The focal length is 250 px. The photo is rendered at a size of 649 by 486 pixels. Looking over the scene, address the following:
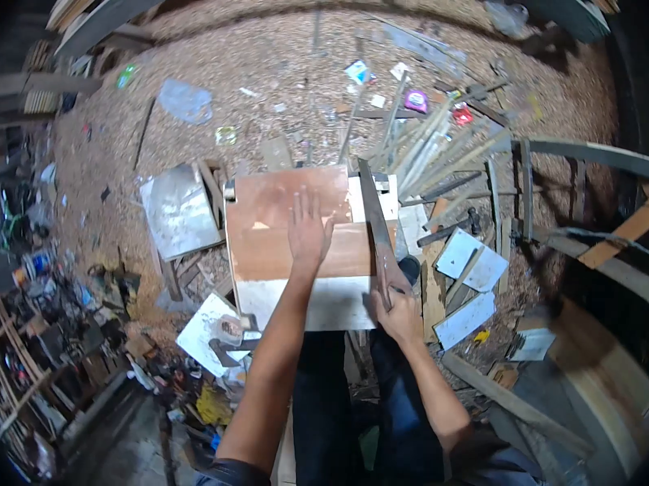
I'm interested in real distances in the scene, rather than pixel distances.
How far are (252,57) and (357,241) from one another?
82.6cm

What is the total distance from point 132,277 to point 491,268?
1.764 metres

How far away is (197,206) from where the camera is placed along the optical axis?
776mm

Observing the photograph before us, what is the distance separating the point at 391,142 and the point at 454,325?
2.639 feet

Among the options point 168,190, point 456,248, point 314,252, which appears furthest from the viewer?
point 456,248

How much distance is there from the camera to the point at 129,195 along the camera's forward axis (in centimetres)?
103.7

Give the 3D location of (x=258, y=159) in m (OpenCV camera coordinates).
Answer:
(-0.253, -0.320, 0.900)

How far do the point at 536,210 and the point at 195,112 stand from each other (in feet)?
5.088

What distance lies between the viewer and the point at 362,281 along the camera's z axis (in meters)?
0.587

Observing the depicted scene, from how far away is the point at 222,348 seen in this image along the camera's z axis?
2.464 feet

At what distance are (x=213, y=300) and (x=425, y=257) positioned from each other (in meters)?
0.786

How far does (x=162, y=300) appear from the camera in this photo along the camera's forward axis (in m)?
1.111

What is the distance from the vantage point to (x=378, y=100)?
0.780 meters

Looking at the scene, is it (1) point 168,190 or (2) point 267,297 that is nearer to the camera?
(2) point 267,297

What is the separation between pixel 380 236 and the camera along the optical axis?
49.9cm

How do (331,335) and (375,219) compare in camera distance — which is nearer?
(375,219)

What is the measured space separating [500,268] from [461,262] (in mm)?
257

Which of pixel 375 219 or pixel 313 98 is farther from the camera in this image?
pixel 313 98

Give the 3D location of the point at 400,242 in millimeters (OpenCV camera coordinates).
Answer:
(285, -3, 913)

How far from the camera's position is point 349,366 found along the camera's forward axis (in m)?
1.130

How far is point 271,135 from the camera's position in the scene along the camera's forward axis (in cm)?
86.4

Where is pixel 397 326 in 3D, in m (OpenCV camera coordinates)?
(0.136, 0.156, 0.437)

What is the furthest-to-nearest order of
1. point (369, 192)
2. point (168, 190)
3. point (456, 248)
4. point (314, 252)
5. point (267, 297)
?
point (456, 248) → point (168, 190) → point (267, 297) → point (369, 192) → point (314, 252)
